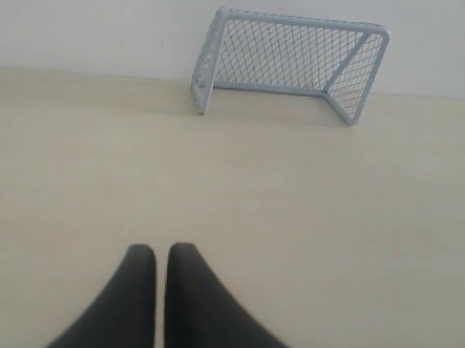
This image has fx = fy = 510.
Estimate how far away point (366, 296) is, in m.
0.389
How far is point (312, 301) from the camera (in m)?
0.377
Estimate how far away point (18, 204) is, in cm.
42.5
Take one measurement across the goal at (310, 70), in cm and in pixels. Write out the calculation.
Physical span ≈ 21.1 cm
Edges: (198, 59), (375, 77)
Span in pixels = √((375 - 198)² + (77 - 59)²) = 178 px
